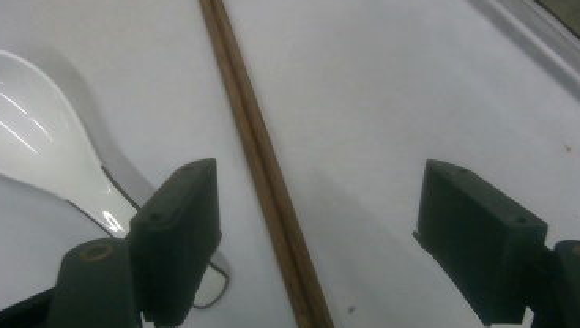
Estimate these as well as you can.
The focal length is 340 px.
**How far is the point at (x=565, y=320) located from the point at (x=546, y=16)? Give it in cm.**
About 16.0 cm.

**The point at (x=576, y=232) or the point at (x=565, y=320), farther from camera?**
The point at (x=576, y=232).

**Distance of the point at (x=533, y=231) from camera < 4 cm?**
No.

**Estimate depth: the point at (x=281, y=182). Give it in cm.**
About 14.3 cm.

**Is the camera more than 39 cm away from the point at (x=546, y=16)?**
No.

